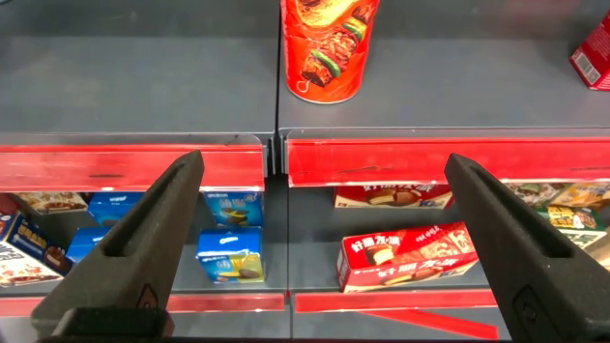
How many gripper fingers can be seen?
Two
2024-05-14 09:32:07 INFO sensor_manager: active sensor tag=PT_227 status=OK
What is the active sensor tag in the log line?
PT_227
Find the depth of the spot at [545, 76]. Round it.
29 cm
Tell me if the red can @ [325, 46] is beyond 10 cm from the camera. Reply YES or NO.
YES
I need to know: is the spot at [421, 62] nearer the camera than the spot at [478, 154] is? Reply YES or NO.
NO
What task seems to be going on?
The gripper seems to be reaching toward store shelves to pick up or place a packaged product.
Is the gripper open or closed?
Open
